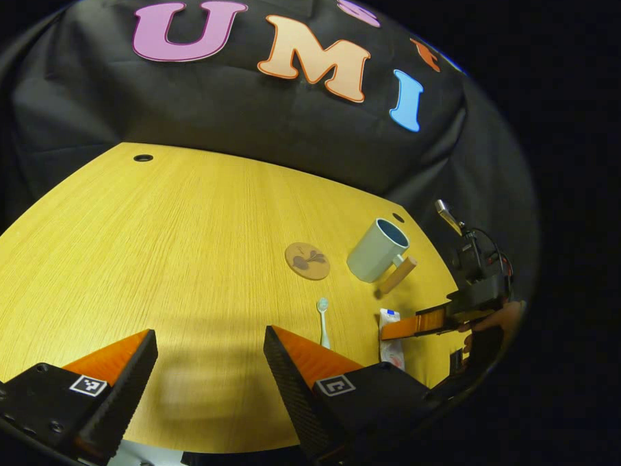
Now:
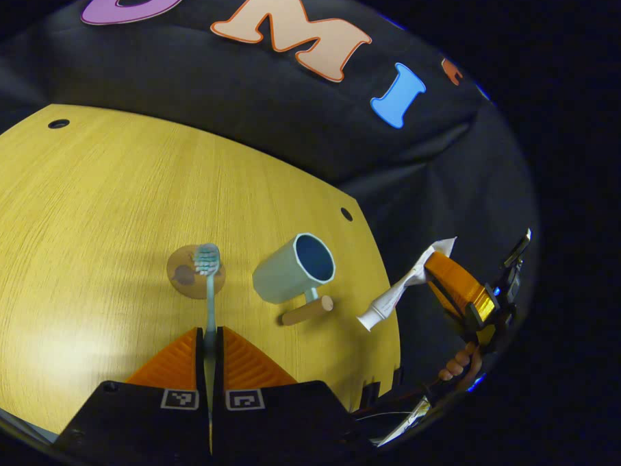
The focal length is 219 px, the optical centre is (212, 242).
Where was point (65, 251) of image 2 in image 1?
[198, 250]
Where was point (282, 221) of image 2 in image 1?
[353, 225]
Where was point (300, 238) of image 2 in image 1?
[379, 221]
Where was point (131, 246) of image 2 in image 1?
[253, 244]
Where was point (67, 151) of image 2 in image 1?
[167, 178]
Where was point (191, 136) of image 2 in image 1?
[261, 167]
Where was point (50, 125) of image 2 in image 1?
[135, 158]
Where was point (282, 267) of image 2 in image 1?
[369, 246]
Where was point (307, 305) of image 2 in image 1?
[397, 270]
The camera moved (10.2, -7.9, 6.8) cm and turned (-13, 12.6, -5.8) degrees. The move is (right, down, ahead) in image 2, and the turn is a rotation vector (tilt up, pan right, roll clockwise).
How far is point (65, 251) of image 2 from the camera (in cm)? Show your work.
In image 1: (198, 250)
Lens distortion: too large to triangulate
Depth by eye: about 23.9 cm
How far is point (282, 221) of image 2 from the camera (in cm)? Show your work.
In image 1: (353, 225)
Lens distortion: too large to triangulate
Depth by eye: about 42.8 cm
